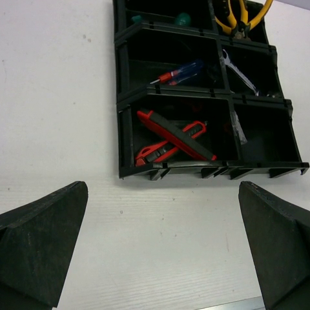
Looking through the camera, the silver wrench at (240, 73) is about 48.3 centimeters away.
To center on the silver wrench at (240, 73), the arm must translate right.
